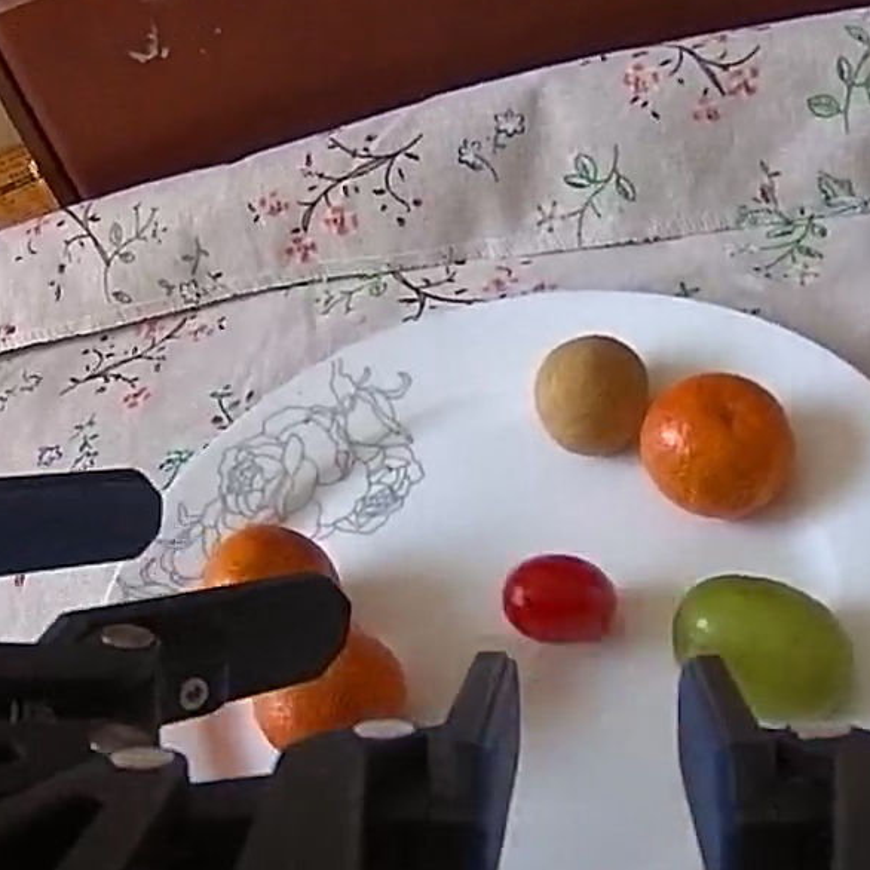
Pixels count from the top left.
**Please check if the small orange @ (720,450)'s width goes beyond 78 mm. Return JSON.**
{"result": false}

**Please report the distance between the lens and the green fruit @ (778,639). Give it in mm. Return JSON.**
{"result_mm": 201}

**In terms of depth, which comes first from the camera: the white plate or the red tomato? Return JSON.**
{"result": "red tomato"}

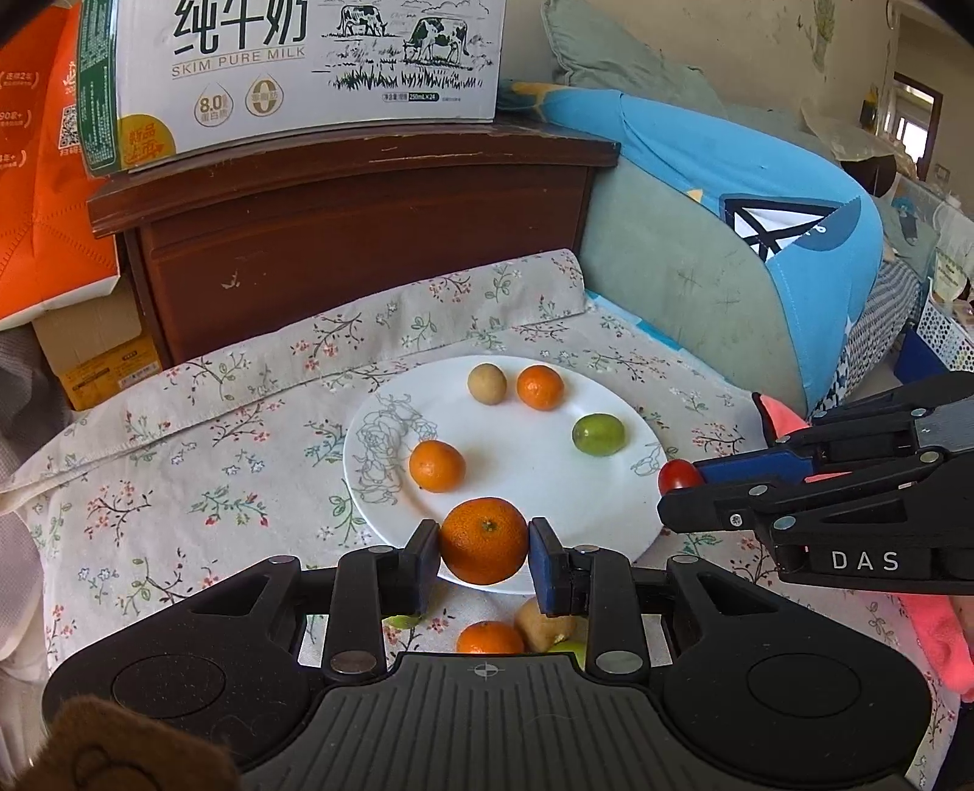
**Please report the distance between the lens and the large orange @ (485,533). Give it in mm. Return JSON.**
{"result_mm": 140}

**In terms of depth, which comes first from the camera: the white plate or the tangerine @ (437,468)? Return JSON.**
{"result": "tangerine"}

